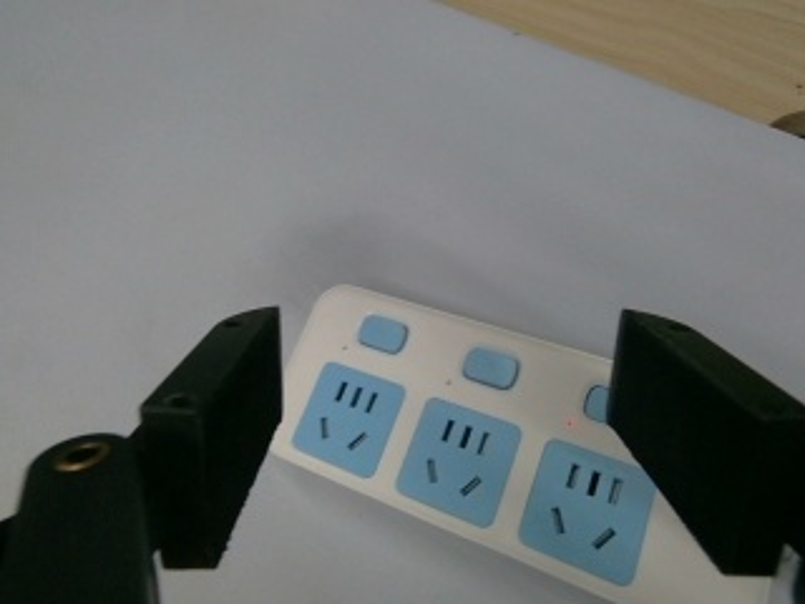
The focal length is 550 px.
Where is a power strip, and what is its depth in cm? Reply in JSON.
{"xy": [446, 408], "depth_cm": 18.7}
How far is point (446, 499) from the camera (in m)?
0.176
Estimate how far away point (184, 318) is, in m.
0.266
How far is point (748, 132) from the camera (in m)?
0.227
